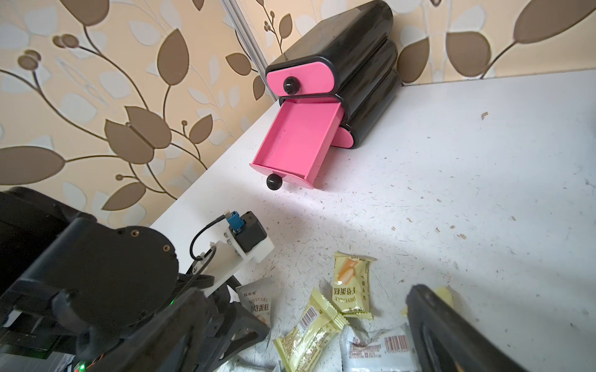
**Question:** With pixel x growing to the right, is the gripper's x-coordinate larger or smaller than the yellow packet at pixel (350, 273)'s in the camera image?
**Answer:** Smaller.

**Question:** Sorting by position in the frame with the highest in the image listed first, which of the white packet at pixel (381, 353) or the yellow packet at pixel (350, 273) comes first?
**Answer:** The yellow packet.

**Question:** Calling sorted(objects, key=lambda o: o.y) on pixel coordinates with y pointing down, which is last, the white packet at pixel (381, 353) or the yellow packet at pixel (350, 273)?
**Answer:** The white packet.

